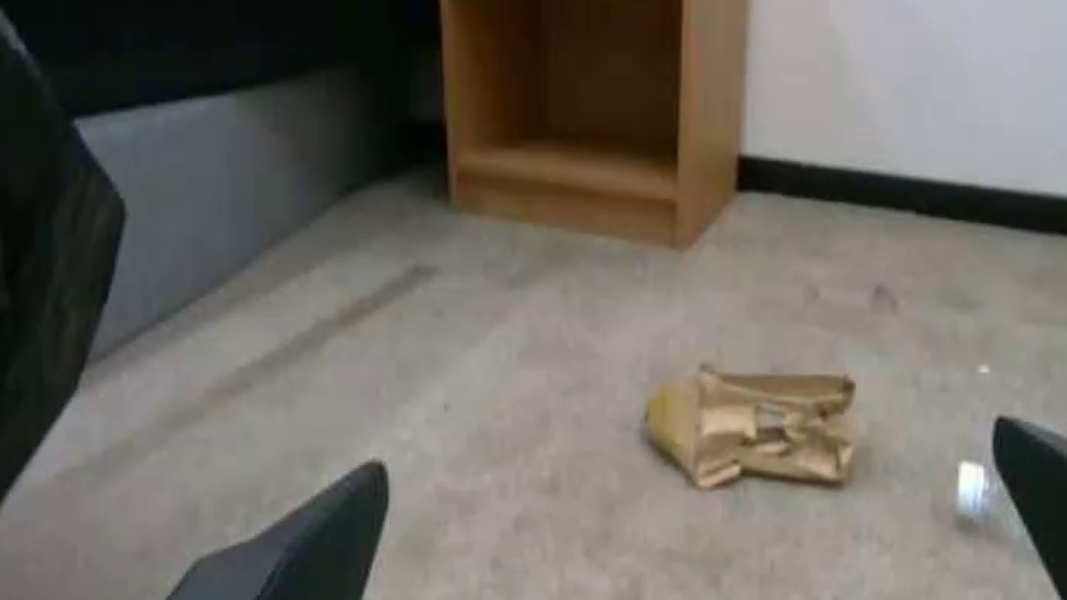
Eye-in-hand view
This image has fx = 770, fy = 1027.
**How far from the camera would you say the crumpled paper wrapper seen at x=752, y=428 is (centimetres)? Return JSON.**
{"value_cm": 64.1}

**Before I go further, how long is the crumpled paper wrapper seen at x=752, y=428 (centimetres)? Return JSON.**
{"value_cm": 17.5}

